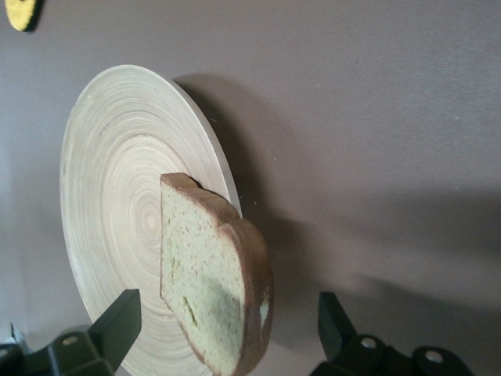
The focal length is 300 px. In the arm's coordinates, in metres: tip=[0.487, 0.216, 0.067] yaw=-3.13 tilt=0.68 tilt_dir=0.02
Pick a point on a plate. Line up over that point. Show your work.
Plate: pixel (118, 196)
Spot straight below the gripper: (235, 297)
Offset right in the picture: about -0.229 m
Offset up in the picture: about 0.032 m
Picture right, in the arm's axes = (cos(yaw), sin(yaw)) = (cos(-3.13), sin(-3.13)) = (-1.000, -0.012)
Picture up, in the arm's axes = (-sin(yaw), cos(yaw)) = (0.012, -1.000)
Move = offset right * picture right + offset up * picture up = -0.229 * (-1.000, -0.012) + 0.032 * (0.012, -1.000) = (0.229, -0.029) m
Goal = tip + move = (0.487, 0.216) + (0.229, -0.029) = (0.716, 0.187) m
Length of the move = sqrt(0.229^2 + (-0.029)^2) = 0.231 m
Lined up before the move (within 0.02 m)? 0.231 >= 0.02, so no
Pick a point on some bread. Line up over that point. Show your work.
Bread: pixel (212, 273)
Spot straight below the gripper: (235, 297)
Offset right in the picture: about -0.025 m
Offset up in the picture: about 0.005 m
Picture right, in the arm's axes = (cos(yaw), sin(yaw)) = (cos(-3.13), sin(-3.13)) = (-1.000, -0.012)
Picture up, in the arm's axes = (-sin(yaw), cos(yaw)) = (0.012, -1.000)
Move = offset right * picture right + offset up * picture up = -0.025 * (-1.000, -0.012) + 0.005 * (0.012, -1.000) = (0.025, -0.005) m
Goal = tip + move = (0.487, 0.216) + (0.025, -0.005) = (0.512, 0.211) m
Length of the move = sqrt(0.025^2 + (-0.005)^2) = 0.025 m
Lined up before the move (within 0.02 m)? 0.025 >= 0.02, so no
